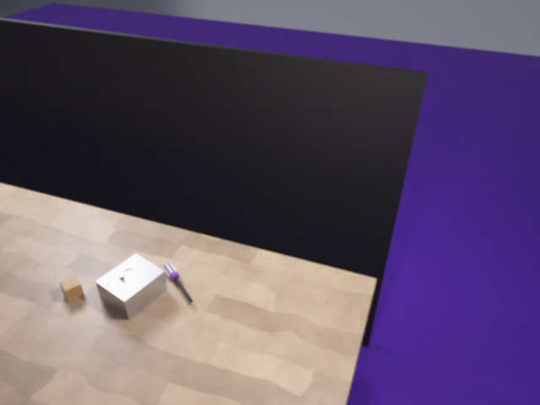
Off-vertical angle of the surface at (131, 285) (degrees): 90
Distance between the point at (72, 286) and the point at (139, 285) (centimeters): 15
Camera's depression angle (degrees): 35
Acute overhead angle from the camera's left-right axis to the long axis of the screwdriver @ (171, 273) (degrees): 57
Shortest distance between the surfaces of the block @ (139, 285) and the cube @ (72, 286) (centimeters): 4
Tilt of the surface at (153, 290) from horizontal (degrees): 90
